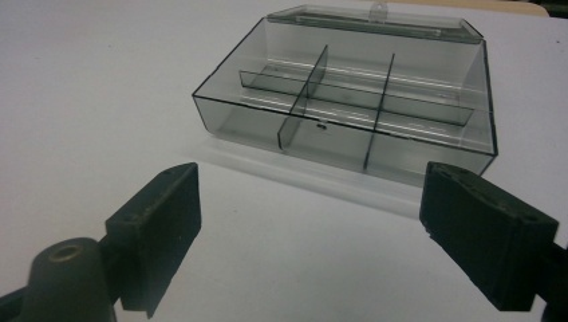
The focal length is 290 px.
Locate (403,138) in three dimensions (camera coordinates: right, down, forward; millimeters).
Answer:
(69, -13, 168)

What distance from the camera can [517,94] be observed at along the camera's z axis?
0.827 ft

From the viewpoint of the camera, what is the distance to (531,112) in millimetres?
236

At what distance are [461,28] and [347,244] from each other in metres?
0.297

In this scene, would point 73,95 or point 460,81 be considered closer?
point 460,81

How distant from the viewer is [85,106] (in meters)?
0.282

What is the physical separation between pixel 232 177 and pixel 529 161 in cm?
20.8

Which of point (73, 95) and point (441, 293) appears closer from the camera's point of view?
point (441, 293)

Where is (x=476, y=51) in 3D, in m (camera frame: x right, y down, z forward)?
(0.153, -0.087, 0.230)

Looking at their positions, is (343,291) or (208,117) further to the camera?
(208,117)

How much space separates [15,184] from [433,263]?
0.294m

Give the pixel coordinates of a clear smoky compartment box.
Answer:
(355,113)

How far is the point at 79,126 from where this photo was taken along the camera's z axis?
26.2 cm

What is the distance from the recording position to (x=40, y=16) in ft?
1.491

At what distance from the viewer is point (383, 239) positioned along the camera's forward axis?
169mm

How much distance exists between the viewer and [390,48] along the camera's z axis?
0.256 meters

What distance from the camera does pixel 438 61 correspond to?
0.248 m

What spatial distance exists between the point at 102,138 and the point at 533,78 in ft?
1.278
